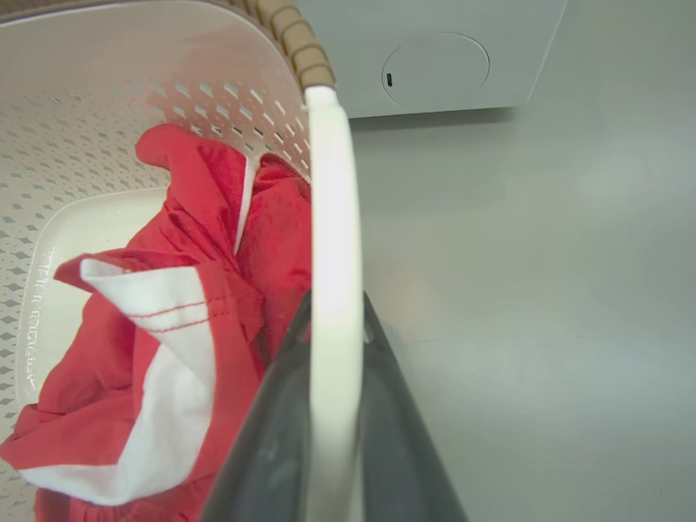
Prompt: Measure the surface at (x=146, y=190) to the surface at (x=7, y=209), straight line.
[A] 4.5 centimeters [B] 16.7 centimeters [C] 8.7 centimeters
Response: C

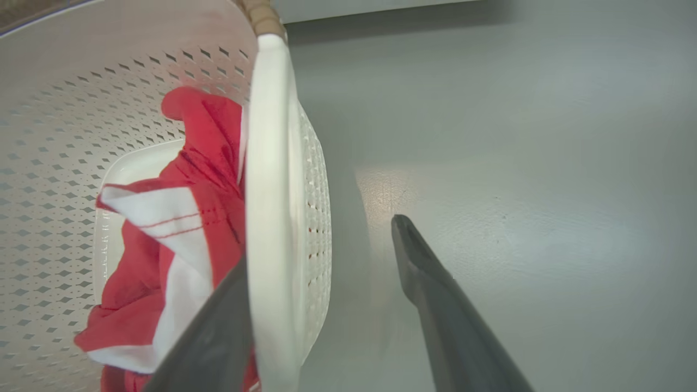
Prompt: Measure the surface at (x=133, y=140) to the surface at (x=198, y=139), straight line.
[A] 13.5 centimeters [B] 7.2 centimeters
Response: A

